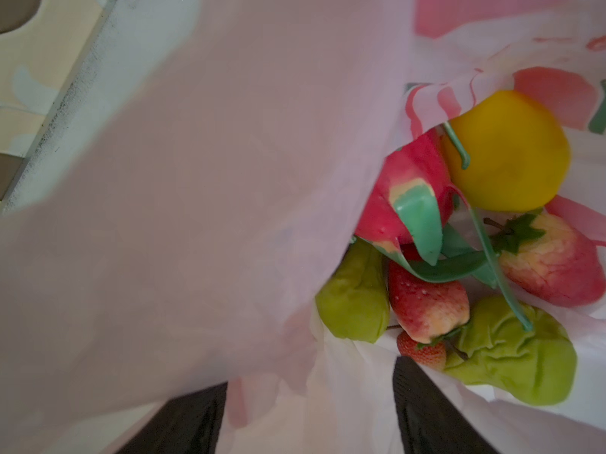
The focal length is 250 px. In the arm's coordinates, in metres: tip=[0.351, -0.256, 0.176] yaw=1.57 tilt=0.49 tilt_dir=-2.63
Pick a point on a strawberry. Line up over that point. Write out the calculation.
Strawberry: pixel (550, 260)
Where the gripper would land: (346, 285)
Error right in the image ≈ 0.137 m
Error up in the image ≈ 0.023 m
Image right, in the arm's axes = (cos(yaw), sin(yaw)) = (cos(1.57), sin(1.57)) = (0.001, 1.000)
Image up, in the arm's axes = (-sin(yaw), cos(yaw)) = (-1.000, 0.001)
Move = error right * image right + error up * image up = 0.137 * (0.001, 1.000) + 0.023 * (-1.000, 0.001) = (-0.023, 0.137) m
Target = tip + move = (0.351, -0.256) + (-0.023, 0.137) = (0.328, -0.119) m
Length of the move = sqrt((-0.023)^2 + 0.137^2) = 0.139 m
Lined up to begin with (within 0.02 m)? 0.139 >= 0.02, so no
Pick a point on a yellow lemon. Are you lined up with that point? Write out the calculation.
Yellow lemon: pixel (509, 133)
Where the gripper would land: (346, 285)
Error right in the image ≈ 0.107 m
Error up in the image ≈ 0.102 m
Image right, in the arm's axes = (cos(yaw), sin(yaw)) = (cos(1.57), sin(1.57)) = (0.001, 1.000)
Image up, in the arm's axes = (-sin(yaw), cos(yaw)) = (-1.000, 0.001)
Move = error right * image right + error up * image up = 0.107 * (0.001, 1.000) + 0.102 * (-1.000, 0.001) = (-0.102, 0.107) m
Target = tip + move = (0.351, -0.256) + (-0.102, 0.107) = (0.249, -0.149) m
Length of the move = sqrt((-0.102)^2 + 0.107^2) = 0.148 m
Lined up (within 0.02 m)? 0.148 >= 0.02, so no
